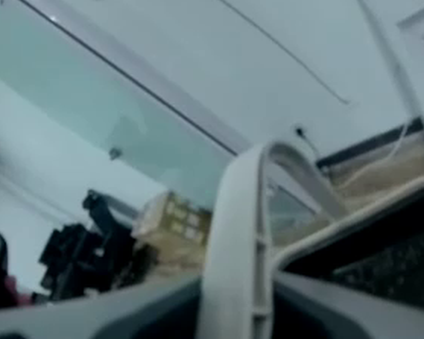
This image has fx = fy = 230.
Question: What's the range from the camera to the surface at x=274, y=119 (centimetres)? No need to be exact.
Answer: 104 centimetres

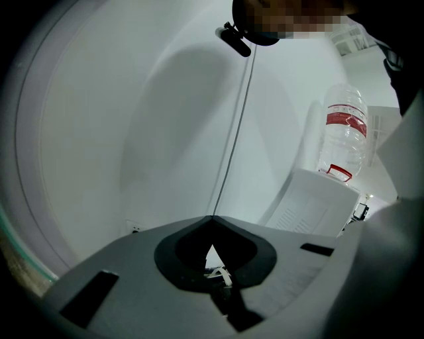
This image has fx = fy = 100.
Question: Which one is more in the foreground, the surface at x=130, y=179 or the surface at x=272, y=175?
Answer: the surface at x=130, y=179

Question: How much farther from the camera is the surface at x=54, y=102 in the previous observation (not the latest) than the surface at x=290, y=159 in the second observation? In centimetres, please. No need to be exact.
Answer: 77 centimetres

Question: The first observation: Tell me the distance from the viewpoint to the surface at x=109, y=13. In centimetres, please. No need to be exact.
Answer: 75 centimetres

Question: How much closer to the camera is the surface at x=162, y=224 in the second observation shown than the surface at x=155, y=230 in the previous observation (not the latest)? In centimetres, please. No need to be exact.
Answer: 153 centimetres

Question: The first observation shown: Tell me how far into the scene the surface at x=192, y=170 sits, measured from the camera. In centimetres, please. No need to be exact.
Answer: 124 centimetres

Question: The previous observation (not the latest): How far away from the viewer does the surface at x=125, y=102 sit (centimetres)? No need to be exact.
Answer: 88 centimetres

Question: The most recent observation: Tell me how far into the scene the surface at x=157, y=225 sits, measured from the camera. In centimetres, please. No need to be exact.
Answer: 31 centimetres

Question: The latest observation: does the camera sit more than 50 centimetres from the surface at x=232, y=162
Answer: no

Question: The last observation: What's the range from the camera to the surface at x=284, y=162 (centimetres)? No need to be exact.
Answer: 35 centimetres

